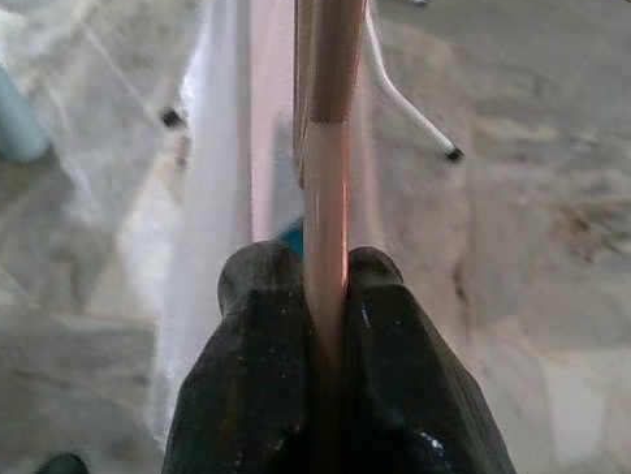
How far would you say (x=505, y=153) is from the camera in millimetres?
1183

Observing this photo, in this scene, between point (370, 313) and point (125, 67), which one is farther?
point (125, 67)

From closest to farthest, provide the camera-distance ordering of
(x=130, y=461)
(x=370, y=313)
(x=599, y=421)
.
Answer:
(x=370, y=313)
(x=130, y=461)
(x=599, y=421)

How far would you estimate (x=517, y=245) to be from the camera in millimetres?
1040

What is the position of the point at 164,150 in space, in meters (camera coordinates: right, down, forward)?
(-0.301, -0.171, 1.045)

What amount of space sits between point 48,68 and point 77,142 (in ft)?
0.770

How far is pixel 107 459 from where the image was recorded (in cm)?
74.0

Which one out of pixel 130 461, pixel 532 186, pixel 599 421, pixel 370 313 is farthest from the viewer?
pixel 532 186

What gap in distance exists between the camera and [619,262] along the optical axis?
3.475 feet

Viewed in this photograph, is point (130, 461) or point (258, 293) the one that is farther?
point (130, 461)

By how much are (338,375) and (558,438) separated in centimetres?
91.8

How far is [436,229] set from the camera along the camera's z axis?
1031mm

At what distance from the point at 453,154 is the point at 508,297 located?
335mm

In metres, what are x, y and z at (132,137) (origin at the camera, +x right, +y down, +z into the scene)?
(-0.369, -0.200, 1.052)

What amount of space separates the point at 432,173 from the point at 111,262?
65.2 cm

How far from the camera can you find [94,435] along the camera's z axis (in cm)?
75.7

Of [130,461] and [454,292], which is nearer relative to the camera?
[130,461]

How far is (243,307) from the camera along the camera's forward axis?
6.8 centimetres

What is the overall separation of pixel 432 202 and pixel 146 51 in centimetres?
72.1

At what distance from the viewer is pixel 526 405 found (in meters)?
0.870

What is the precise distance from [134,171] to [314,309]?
100.5 cm

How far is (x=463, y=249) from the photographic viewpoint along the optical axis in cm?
101.5

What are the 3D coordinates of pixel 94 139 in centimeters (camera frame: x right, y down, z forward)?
(-44.0, -19.2, 103.4)
